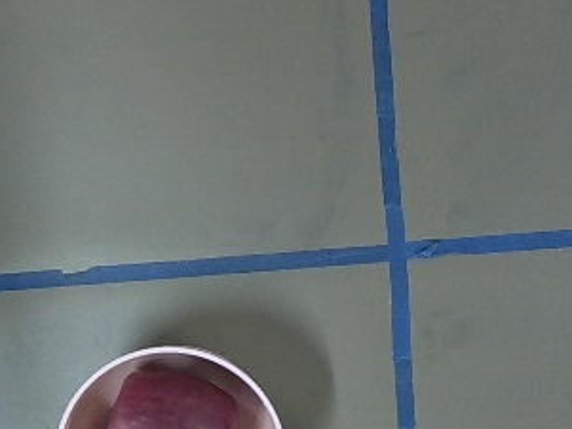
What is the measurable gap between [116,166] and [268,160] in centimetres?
8.5

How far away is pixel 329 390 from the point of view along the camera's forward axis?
0.500m

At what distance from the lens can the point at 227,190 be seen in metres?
0.492

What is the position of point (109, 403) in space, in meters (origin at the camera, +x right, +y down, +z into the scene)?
(-0.096, 0.103, 0.477)

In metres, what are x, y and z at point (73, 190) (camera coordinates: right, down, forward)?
(-0.119, -0.013, 0.493)

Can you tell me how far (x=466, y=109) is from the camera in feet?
1.600

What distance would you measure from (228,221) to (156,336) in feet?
0.256

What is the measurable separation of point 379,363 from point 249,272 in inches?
3.52

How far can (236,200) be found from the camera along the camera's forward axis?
0.493 metres

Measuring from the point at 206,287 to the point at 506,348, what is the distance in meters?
0.172

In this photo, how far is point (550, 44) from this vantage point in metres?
0.485

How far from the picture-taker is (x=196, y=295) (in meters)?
0.497

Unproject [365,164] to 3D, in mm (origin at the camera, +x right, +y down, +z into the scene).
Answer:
(44, -28, 490)

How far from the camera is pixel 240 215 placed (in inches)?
19.42

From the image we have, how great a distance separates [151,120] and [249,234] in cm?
8.4

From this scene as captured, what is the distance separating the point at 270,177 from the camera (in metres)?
0.491

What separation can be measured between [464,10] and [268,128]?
124 millimetres

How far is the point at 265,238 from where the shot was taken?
49.4 centimetres
